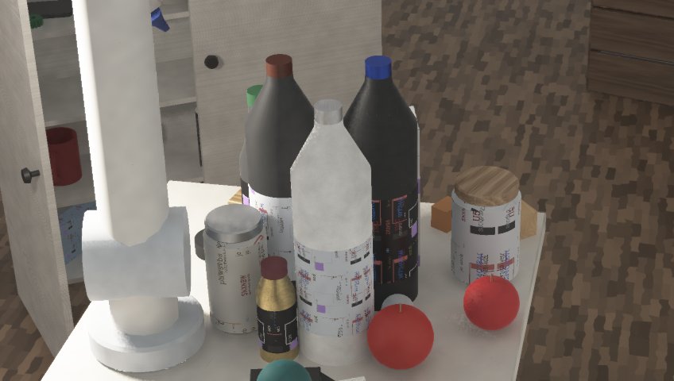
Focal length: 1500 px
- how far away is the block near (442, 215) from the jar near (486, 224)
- Just about 0.16 m.
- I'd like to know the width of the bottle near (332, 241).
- I'd put it at 0.09 m.
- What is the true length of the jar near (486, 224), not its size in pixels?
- I'd guess 0.13 m.
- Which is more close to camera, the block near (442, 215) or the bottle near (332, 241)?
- That would be the bottle.
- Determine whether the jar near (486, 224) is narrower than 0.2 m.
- Yes.
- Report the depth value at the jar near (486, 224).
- That's 1.79 m.
